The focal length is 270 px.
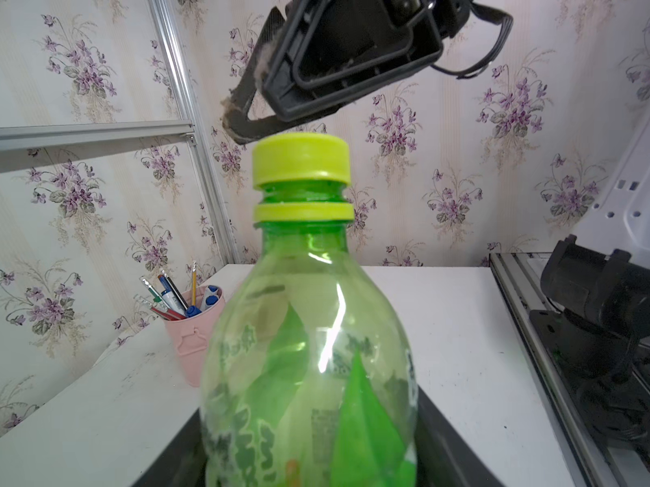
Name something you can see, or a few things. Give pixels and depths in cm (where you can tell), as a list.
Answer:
- yellow-green cap (300,163): 7.2 cm
- bottle (308,337)

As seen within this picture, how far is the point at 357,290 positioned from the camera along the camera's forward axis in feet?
0.240

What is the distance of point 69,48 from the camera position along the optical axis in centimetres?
51.1

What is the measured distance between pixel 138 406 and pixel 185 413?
0.277 feet

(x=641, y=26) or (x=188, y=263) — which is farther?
(x=188, y=263)

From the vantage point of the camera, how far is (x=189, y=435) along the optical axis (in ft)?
0.233

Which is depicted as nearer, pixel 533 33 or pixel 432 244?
pixel 533 33

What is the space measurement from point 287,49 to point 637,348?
0.430 metres

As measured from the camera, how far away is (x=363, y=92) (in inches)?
4.92

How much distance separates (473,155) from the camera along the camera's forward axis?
598 mm

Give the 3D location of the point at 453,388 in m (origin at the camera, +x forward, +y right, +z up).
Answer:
(0.357, 0.164, -0.174)

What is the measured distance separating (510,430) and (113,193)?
2.532 ft

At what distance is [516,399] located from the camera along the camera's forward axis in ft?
1.093

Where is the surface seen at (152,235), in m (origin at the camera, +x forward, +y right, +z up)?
(0.661, -0.425, 0.019)

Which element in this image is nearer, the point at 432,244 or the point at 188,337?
the point at 188,337

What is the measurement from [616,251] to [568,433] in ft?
0.604

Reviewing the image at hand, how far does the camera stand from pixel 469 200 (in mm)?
632

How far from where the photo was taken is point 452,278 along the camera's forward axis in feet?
1.918
